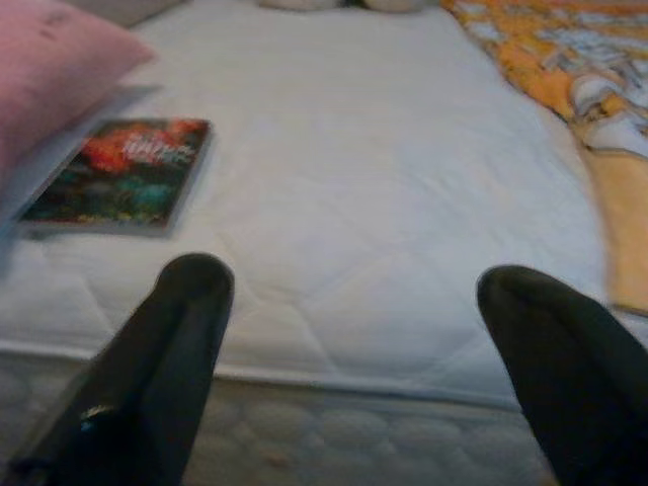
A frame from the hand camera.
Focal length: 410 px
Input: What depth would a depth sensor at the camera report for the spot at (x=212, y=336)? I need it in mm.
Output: 87 millimeters
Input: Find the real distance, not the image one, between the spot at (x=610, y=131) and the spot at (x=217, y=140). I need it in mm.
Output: 470 millimeters
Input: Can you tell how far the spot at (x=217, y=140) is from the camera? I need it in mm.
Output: 517 millimeters
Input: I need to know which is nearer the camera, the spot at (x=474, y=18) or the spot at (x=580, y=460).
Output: the spot at (x=580, y=460)
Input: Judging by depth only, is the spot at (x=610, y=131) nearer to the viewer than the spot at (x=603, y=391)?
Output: nope
